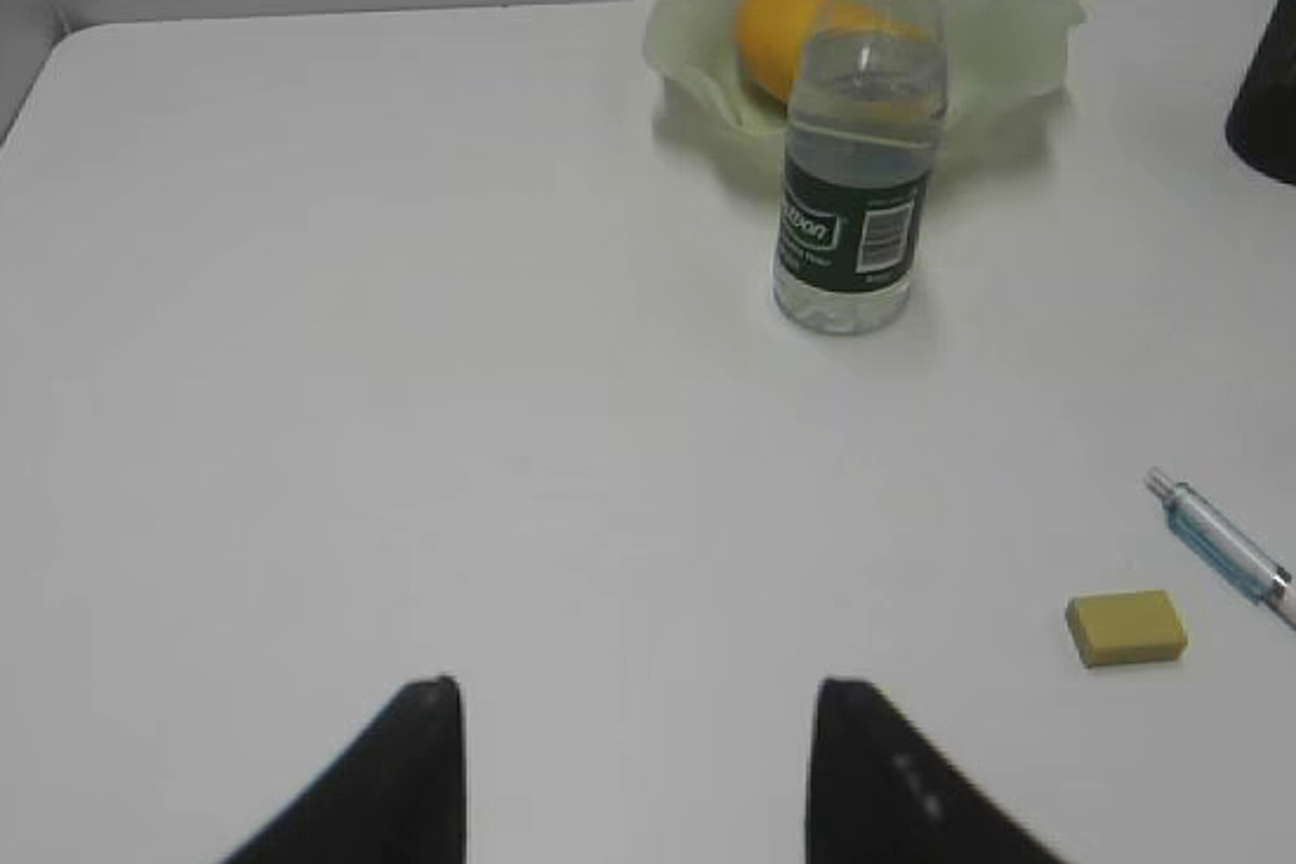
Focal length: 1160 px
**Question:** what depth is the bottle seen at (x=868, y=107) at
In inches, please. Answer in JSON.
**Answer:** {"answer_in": 16.6}

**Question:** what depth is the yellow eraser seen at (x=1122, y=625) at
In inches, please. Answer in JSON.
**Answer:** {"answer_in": 15.2}

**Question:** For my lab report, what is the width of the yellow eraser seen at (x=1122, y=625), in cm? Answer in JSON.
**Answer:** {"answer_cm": 2.3}

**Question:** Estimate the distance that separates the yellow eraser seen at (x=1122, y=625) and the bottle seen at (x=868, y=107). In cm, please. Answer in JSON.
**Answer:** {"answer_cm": 20.1}

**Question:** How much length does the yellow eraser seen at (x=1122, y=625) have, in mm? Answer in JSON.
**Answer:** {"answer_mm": 34}

